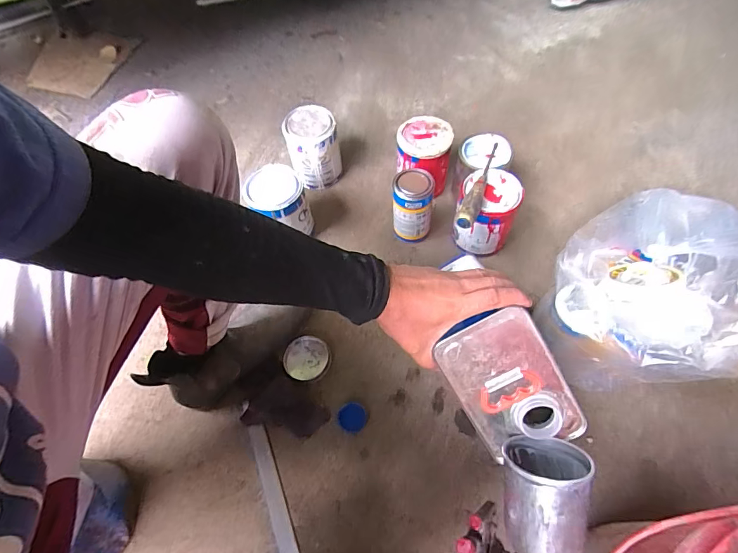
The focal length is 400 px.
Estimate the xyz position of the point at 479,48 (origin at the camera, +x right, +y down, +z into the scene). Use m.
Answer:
(0.303, -0.628, 1.105)

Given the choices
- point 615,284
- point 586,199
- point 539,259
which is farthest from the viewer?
point 586,199

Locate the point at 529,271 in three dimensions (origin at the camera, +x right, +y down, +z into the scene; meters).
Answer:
(0.295, -0.010, 0.739)

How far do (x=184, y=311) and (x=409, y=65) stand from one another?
93.4cm

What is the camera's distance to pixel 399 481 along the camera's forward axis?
23.01 inches

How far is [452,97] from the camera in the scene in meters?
1.008

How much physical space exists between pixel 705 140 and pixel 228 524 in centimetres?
119.9

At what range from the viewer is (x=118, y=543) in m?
0.547

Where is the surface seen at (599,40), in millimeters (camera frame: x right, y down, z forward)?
(641, -657, 1115)

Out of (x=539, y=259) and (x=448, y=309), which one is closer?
(x=448, y=309)

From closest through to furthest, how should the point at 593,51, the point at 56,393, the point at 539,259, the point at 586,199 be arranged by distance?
the point at 56,393 → the point at 539,259 → the point at 586,199 → the point at 593,51

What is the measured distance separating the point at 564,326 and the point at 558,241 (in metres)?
0.272

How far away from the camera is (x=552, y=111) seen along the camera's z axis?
96.4 cm

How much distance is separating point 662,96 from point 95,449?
138.0cm

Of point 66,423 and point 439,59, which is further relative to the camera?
point 439,59

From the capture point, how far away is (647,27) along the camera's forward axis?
3.637 feet

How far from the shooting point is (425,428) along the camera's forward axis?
62.4cm

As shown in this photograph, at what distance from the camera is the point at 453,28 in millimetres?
1159

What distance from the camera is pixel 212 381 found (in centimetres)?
58.5

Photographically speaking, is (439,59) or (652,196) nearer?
(652,196)

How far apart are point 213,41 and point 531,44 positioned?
0.959m

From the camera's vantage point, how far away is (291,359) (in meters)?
0.670

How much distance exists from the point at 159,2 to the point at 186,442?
140.0 cm
